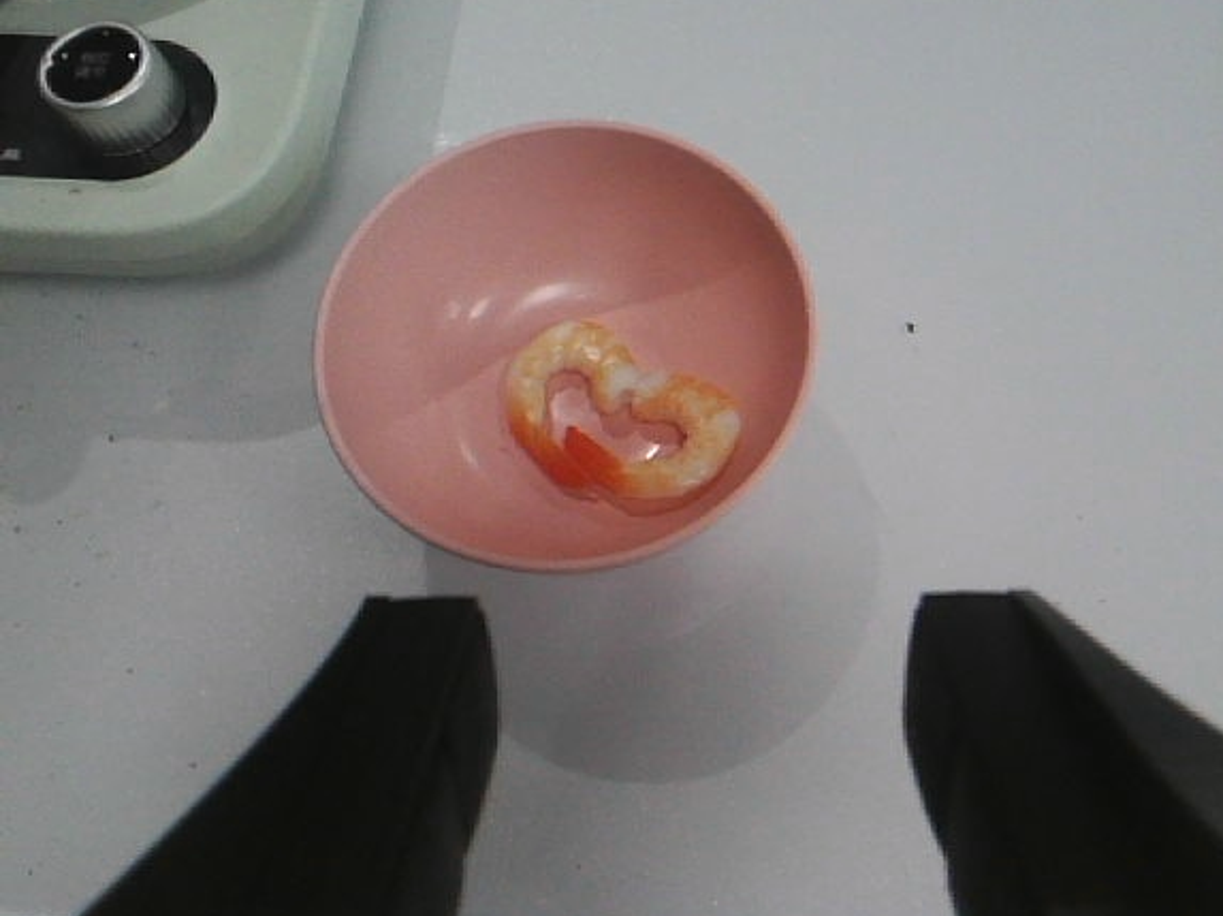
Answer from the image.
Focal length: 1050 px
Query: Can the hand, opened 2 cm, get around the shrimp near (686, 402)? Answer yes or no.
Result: no
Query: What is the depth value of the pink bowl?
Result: roughly 32.5 cm
